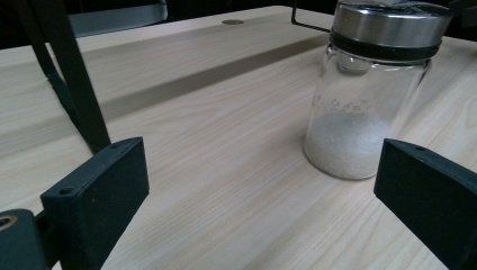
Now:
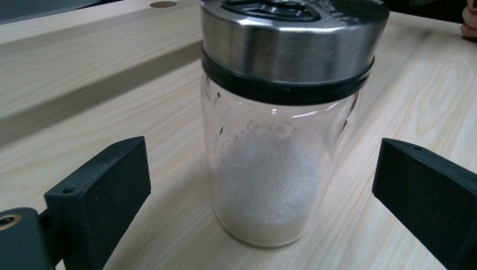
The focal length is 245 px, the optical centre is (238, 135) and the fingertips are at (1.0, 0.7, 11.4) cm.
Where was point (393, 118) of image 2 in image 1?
[444, 114]
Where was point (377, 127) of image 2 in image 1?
[429, 119]
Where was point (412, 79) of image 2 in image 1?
[462, 88]
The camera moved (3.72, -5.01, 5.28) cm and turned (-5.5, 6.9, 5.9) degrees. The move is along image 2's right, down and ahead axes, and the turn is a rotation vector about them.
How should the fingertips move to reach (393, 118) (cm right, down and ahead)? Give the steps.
Same point in image 1: (444, 114)
Lens distortion: small
With the camera's turn undone = (444, 114) rotated by (5.5, -6.9, -5.9) degrees = (397, 75)
Parallax in y = 75 − 118 = -43 px
Pixels from centre = 75 − 135 = -60 px
Depth = (focal length × move down − pixels from centre × move ahead) / parallax = (245 × (-5.01) − (-60) × 5.28) / (-43) = (-1227.45 − (-316.8)) / (-43) = -910.65 / (-43) = 21.2 cm
Right of the camera = (x − centre x) × depth / focal length = (393 − 238) × 21.2 / 245 = 13.4 cm
Down from the camera = (y − centre y) × depth / focal length = (118 − 135) × 21.2 / 245 = -1.5 cm
From the fingertips = (right, down, depth) − fingertips = (13.4, -1.5, 21.2) − (1.0, 0.7, 11.4) = (12.4, -2.2, 9.8) cm
Is that point where the fingertips would close? no
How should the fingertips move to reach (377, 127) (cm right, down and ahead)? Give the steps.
Same point in image 1: (429, 119)
Lens distortion: small
With the camera's turn undone = (429, 119) rotated by (5.5, -6.9, -5.9) degrees = (384, 81)
Parallax in y = 81 − 127 = -46 px
Pixels from centre = 81 − 135 = -54 px
Depth = (focal length × move down − pixels from centre × move ahead) / parallax = (245 × (-5.01) − (-54) × 5.28) / (-46) = (-1227.45 − (-285.12)) / (-46) = -942.33 / (-46) = 20.5 cm
Right of the camera = (x − centre x) × depth / focal length = (377 − 238) × 20.5 / 245 = 11.6 cm
Down from the camera = (y − centre y) × depth / focal length = (127 − 135) × 20.5 / 245 = -0.7 cm
From the fingertips = (right, down, depth) − fingertips = (11.6, -0.7, 20.5) − (1.0, 0.7, 11.4) = (10.6, -1.4, 9.1) cm
Is that point where the fingertips would close? no
